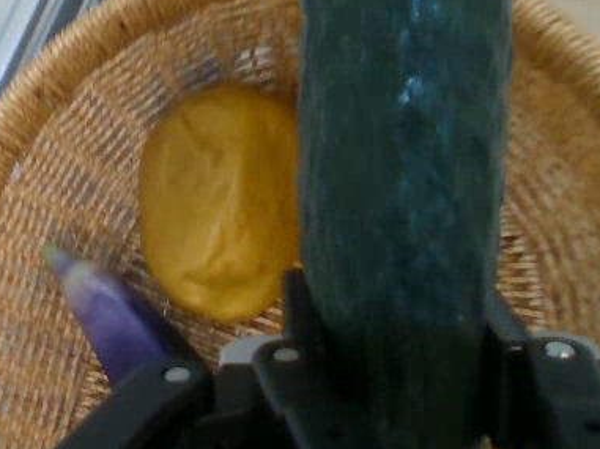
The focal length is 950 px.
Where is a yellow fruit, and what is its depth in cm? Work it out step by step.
Location: (218, 167)
Edge pixels: (216, 87), (219, 320)
Span in the image = √((219 − 216)² + (320 − 87)²) = 233 px
Actual span ≈ 8.6 cm
Depth = focal length × actual span / span in the image = 950 × 8.6 / 233 = 35.1 cm
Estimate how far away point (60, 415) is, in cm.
38.8
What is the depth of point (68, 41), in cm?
35.2
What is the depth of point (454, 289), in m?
0.146
